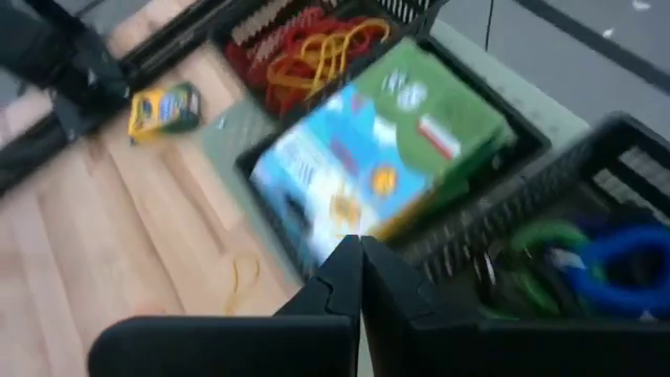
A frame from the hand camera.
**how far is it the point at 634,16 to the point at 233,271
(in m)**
Estimated: 1.68 m.

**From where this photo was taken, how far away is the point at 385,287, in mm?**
About 71 mm.

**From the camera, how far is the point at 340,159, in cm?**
17 cm or so.

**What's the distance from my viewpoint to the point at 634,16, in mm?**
It's roughly 1250 mm from the lens.

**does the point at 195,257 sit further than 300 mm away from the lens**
Yes.

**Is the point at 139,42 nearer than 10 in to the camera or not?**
No.

